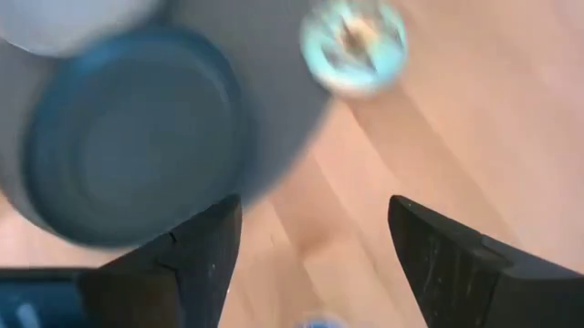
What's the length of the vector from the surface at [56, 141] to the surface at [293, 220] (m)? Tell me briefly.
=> The straight-line distance between the surface at [56, 141] and the surface at [293, 220] is 0.23 m.
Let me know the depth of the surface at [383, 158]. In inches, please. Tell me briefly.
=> The camera sees the surface at [383, 158] at a depth of 9 in.
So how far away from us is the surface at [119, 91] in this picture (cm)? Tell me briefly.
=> The z-distance from the camera to the surface at [119, 91] is 27 cm.
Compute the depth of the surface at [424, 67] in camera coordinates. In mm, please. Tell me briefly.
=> Seen from the camera, the surface at [424, 67] lies at a depth of 236 mm.
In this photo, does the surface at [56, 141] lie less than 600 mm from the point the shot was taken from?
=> yes
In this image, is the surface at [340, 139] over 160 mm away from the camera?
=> yes
